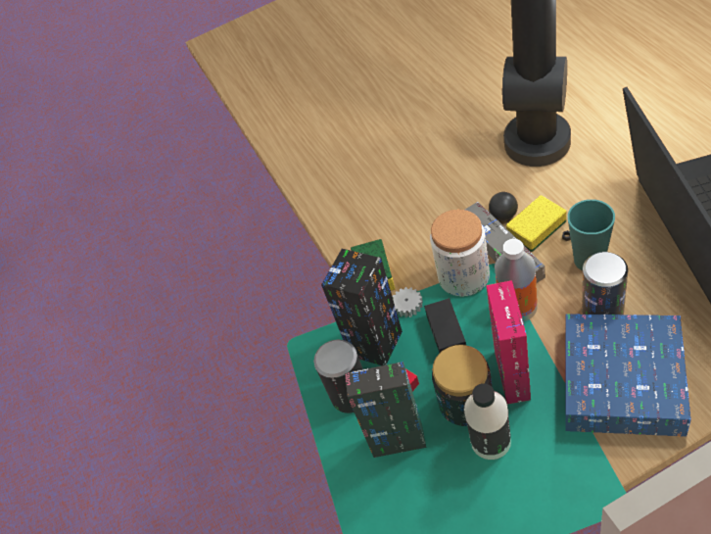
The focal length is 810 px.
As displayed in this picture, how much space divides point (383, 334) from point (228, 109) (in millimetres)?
786

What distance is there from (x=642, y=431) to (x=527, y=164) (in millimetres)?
572

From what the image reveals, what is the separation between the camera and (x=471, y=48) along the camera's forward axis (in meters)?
1.787

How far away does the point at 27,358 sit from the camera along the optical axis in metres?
2.618

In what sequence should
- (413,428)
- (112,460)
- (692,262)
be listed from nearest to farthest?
(413,428) → (692,262) → (112,460)

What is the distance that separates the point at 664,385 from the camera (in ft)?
3.806

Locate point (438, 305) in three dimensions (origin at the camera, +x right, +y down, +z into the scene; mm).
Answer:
(137, 63, 1344)

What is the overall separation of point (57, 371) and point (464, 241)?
172.3cm

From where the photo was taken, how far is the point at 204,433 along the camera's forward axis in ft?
7.600

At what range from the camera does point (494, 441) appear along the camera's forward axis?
3.791 ft

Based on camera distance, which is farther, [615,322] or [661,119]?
[661,119]

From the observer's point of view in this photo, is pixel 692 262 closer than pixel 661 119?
Yes

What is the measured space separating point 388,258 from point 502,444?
1.422ft

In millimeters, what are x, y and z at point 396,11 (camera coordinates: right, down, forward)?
(97, -607, 1926)

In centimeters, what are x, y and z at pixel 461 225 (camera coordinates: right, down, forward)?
(17.2, -6.6, 131.0)

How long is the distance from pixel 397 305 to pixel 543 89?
45.3 cm

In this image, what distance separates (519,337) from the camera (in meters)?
1.107

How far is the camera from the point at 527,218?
1425 mm

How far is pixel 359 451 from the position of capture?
1254 mm

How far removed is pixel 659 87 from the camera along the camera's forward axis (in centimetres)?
159.9

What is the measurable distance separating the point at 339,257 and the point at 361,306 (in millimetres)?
84

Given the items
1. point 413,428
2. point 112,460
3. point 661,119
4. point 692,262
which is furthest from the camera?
point 112,460

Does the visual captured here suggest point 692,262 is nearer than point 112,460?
Yes
